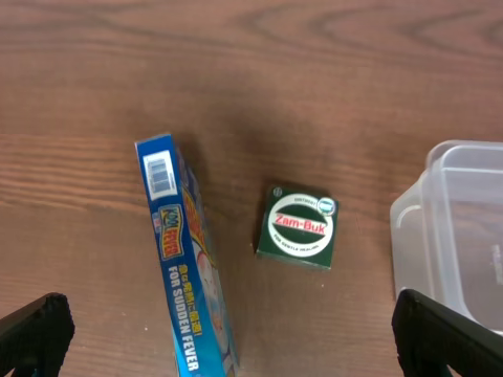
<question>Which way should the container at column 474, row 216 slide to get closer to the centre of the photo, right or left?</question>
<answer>Left</answer>
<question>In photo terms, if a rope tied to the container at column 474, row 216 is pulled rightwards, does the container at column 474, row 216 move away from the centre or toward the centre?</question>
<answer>Away from the centre</answer>
